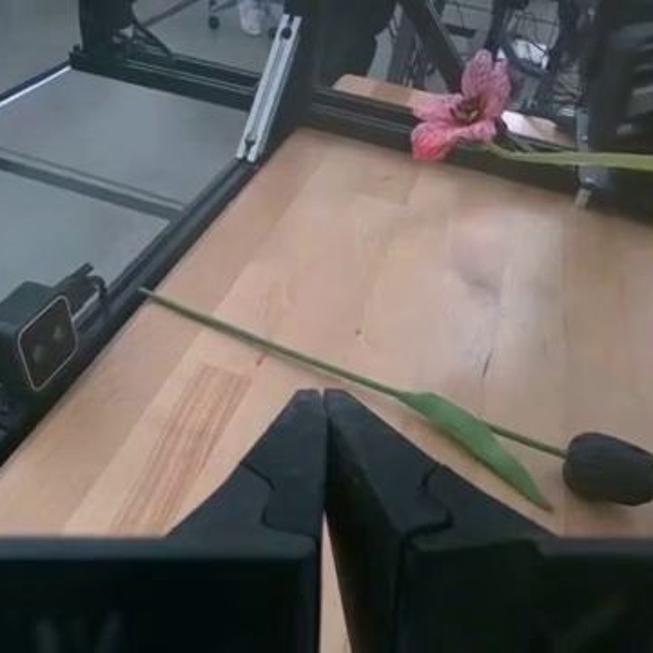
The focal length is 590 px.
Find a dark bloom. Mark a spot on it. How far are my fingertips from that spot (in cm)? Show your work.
Where the fingertips would meet: pixel (322, 424), depth ≈ 10.9 cm
Dark bloom: pixel (614, 467), depth ≈ 30.3 cm
Forward = object depth - fingertip depth = 30.3 - 10.9 = 19.4 cm
Right of the fingertips ≈ 16.9 cm
Down from the fingertips ≈ 5.6 cm
Straight-line distance = √(forward² + right² + down²) = √(19.4² + 16.9² + 5.6²) = 26.3 cm
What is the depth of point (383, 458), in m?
0.078
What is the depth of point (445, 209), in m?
0.530
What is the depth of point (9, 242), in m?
1.710
